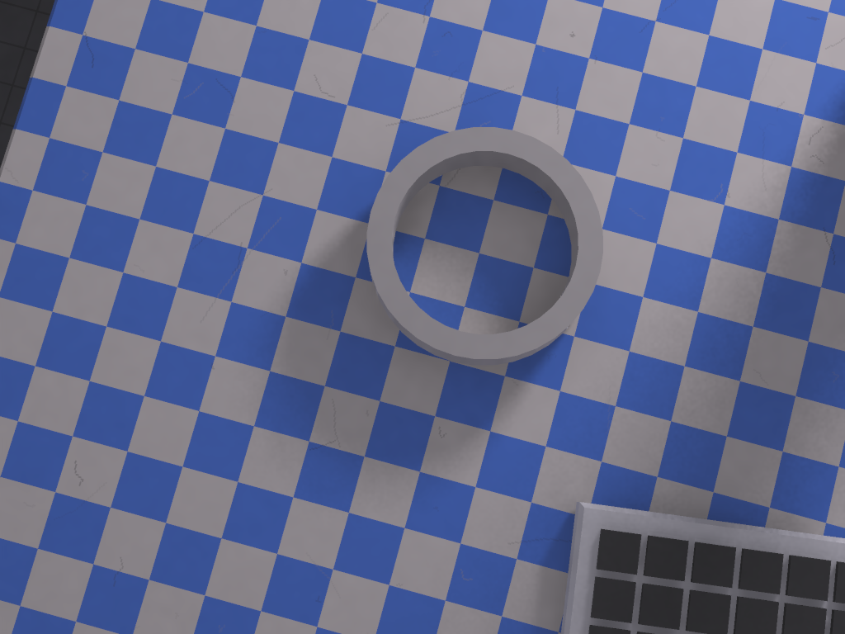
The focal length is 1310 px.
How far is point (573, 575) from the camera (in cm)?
52.6
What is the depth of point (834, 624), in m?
0.520
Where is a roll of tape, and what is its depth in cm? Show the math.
Position in the image: (512, 158)
Endpoints: (485, 127), (485, 365)
Span in pixels = 365 - 127 = 238 px
True span ≈ 9.8 cm
Depth = focal length · true span / span in pixels = 1310 · 9.8 / 238 = 53.9 cm
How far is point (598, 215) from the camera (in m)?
0.536
